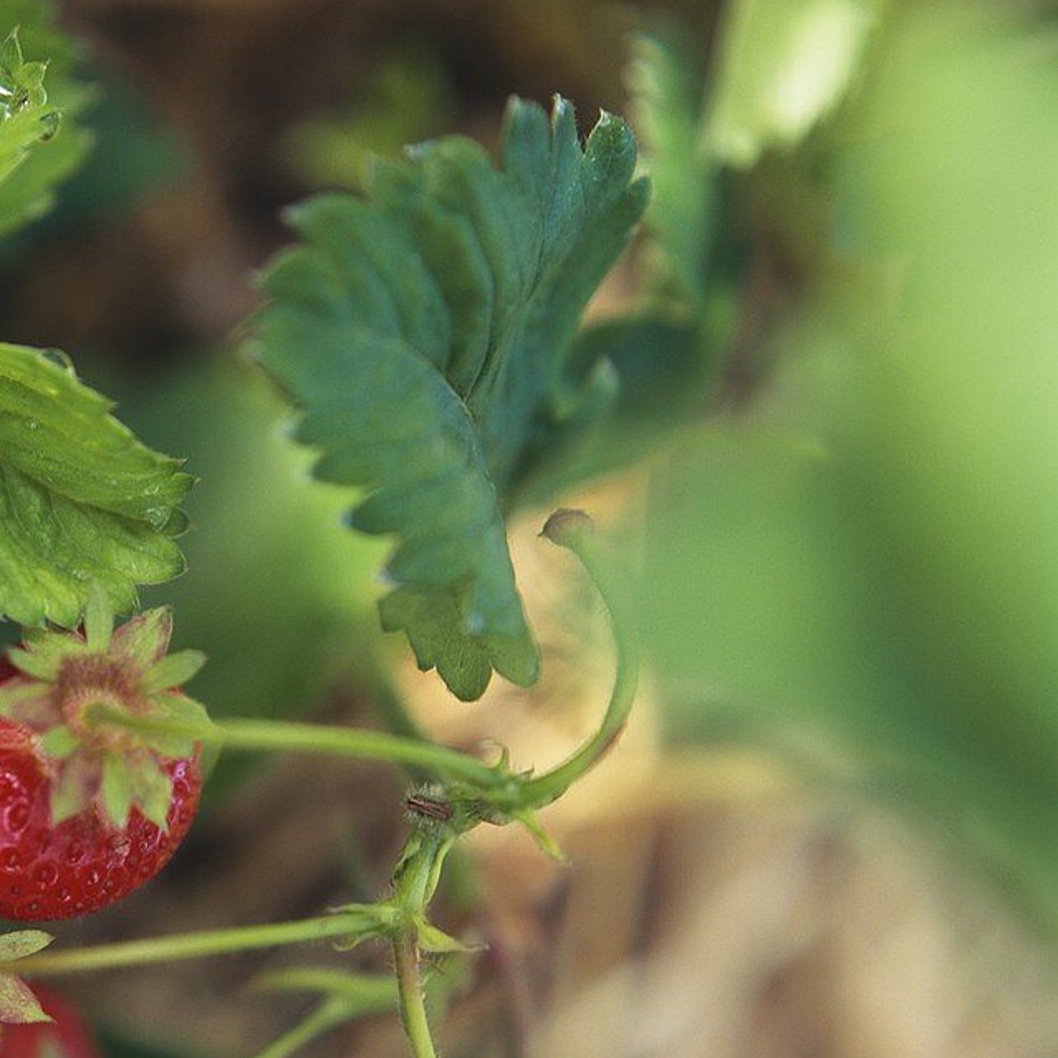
Question: Estimate the true distance between the trifoliate leaf at (x=454, y=358) and the strawberry stem at (x=179, y=946).
Answer: 5.6 centimeters.

